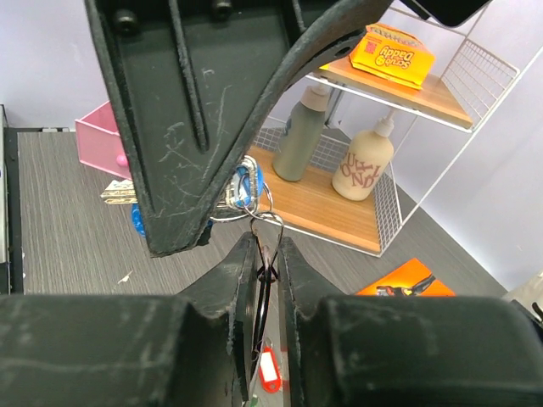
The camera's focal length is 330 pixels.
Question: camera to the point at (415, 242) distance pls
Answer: 0.615 m

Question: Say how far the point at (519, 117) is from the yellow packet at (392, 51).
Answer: 0.303 m

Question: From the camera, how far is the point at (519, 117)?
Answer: 0.567 m

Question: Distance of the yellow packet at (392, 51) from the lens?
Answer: 0.435 m

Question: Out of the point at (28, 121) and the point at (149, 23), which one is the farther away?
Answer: The point at (28, 121)

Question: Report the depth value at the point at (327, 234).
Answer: 0.544 m

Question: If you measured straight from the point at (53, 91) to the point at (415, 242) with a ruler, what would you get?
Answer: 0.701 m

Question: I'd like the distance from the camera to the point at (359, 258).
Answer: 0.539 m

